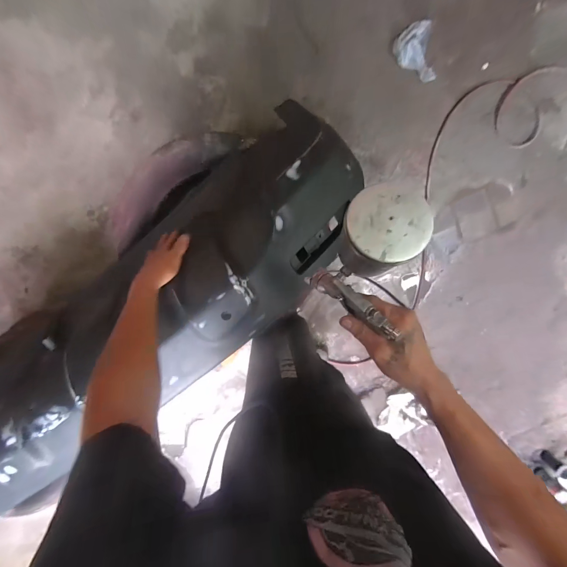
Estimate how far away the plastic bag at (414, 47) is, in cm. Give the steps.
Edges: (420, 20), (424, 83)
Actual size ≈ 25.1 cm
Size in the image = √((424 − 420)² + (83 − 20)²) = 63 px
Focal length ≈ 280 px
Depth = focal length × actual size / size in the image = 280 × 25.1 / 63 = 111.6 cm
